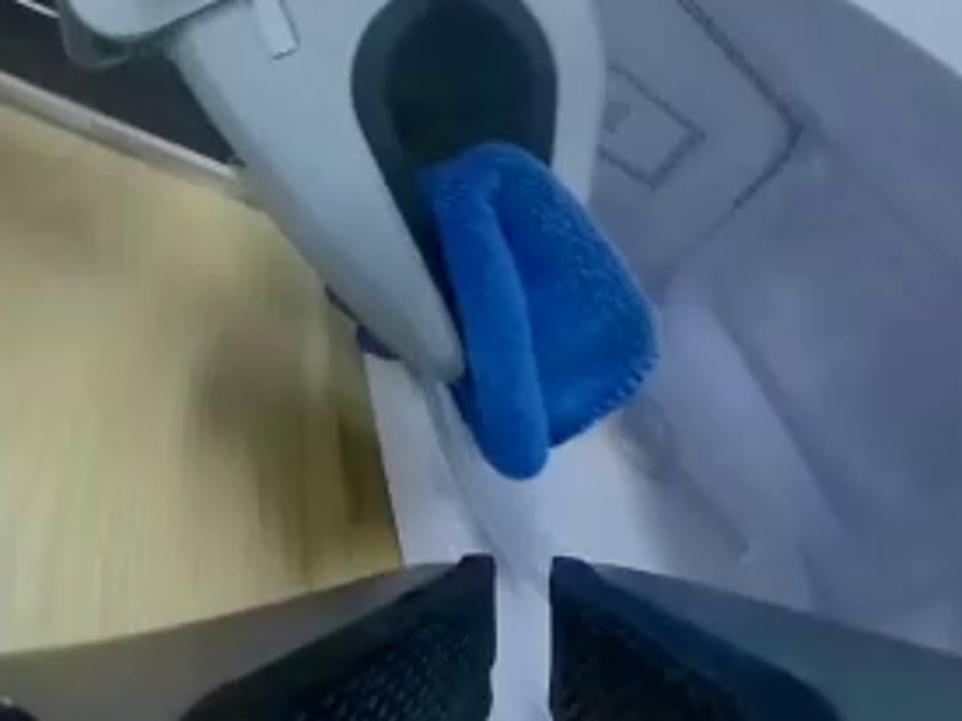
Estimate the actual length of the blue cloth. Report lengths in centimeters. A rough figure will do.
8 centimeters, roughly.

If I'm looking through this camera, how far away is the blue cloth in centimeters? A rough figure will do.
Around 14 centimeters.

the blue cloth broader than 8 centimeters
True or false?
False.

